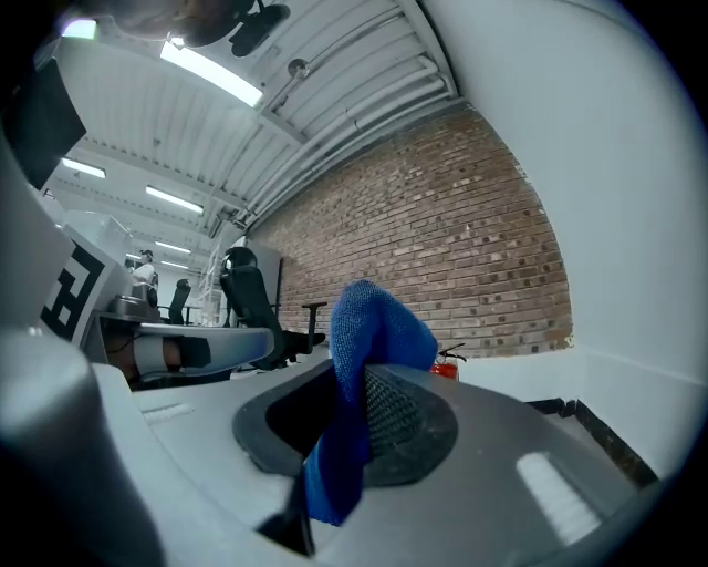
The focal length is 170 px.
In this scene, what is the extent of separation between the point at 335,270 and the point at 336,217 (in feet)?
1.823

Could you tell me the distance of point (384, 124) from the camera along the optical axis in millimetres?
1313

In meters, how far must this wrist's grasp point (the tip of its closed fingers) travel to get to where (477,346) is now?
0.999

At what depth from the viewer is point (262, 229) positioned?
2.815 metres

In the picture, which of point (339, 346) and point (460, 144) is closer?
point (339, 346)

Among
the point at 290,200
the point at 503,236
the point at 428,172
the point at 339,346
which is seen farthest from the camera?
the point at 290,200

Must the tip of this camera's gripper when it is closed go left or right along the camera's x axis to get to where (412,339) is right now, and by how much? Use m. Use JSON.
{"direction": "right", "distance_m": 0.048}

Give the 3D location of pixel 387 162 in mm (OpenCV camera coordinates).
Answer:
(335, -1084, 1352)

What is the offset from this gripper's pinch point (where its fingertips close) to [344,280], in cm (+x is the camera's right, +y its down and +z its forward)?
(-5.2, -4.0, 129.8)

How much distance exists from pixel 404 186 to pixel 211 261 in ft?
12.127

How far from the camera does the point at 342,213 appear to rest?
1580 mm

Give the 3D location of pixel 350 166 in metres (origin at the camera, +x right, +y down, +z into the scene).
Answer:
(-0.016, -1.253, 1.662)

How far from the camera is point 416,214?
3.660 ft

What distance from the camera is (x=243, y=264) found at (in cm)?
88.1

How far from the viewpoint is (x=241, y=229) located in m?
3.141

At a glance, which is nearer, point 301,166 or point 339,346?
point 339,346

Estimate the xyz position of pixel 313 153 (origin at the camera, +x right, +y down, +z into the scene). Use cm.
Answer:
(-44.6, -148.0, 167.6)

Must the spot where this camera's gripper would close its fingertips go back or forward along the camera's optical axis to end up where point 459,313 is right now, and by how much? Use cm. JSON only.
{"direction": "forward", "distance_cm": 74.3}

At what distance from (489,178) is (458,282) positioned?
0.744 metres

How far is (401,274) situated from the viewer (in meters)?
1.116

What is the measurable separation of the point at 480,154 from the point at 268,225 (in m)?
3.012

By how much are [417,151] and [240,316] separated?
1.883 meters

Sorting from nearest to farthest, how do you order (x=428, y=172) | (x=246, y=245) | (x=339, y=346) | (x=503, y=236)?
(x=339, y=346)
(x=503, y=236)
(x=428, y=172)
(x=246, y=245)

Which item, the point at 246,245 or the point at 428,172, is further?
the point at 246,245

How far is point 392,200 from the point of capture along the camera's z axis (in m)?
1.257

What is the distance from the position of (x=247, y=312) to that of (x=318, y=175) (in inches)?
76.25

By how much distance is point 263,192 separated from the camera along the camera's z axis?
2.180 metres
